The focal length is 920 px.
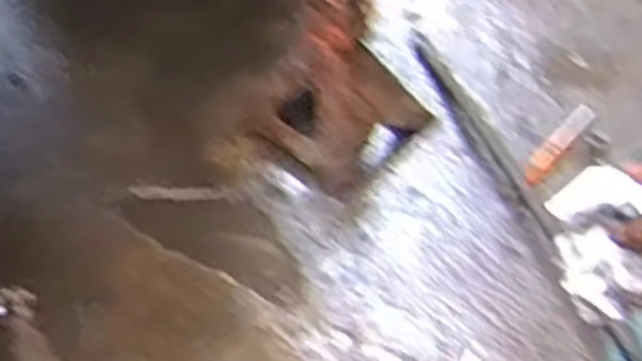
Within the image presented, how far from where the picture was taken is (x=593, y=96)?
122.1cm

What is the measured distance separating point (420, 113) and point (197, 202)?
0.30 meters

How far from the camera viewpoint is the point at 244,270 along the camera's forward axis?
1081mm

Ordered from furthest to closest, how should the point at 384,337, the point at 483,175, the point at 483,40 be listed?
the point at 483,40
the point at 483,175
the point at 384,337

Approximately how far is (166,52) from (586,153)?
0.59 meters

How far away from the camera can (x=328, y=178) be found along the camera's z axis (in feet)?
3.76

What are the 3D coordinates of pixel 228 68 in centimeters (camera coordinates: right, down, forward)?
(-12.8, -15.6, 127.3)

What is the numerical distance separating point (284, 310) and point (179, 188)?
0.719 ft

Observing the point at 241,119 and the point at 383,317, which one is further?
the point at 241,119

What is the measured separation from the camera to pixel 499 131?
1.17m

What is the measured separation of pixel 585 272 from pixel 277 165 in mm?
563

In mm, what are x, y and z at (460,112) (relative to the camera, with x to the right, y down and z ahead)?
(184, -90, 1203)

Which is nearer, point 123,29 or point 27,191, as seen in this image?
point 27,191

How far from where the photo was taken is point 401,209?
3.703 ft

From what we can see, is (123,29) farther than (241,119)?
Yes

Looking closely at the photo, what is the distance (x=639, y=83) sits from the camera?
1.22 m

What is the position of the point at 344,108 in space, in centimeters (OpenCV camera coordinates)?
(2.9, -8.8, 111.6)

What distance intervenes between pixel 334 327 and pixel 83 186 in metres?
0.37

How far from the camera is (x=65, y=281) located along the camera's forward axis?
3.510 ft

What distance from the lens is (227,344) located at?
102.8 centimetres

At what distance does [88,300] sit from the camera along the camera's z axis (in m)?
1.05

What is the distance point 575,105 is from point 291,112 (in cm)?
38.4

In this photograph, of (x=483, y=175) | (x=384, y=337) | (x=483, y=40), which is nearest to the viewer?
(x=384, y=337)
